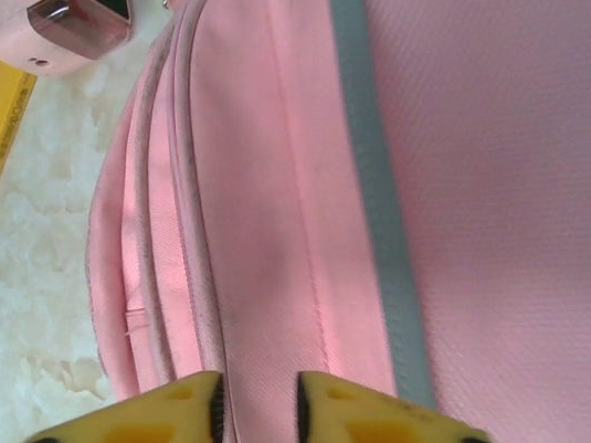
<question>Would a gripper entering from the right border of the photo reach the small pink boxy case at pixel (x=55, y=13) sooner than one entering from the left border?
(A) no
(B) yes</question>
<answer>A</answer>
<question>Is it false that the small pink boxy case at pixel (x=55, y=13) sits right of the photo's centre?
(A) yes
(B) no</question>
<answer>A</answer>
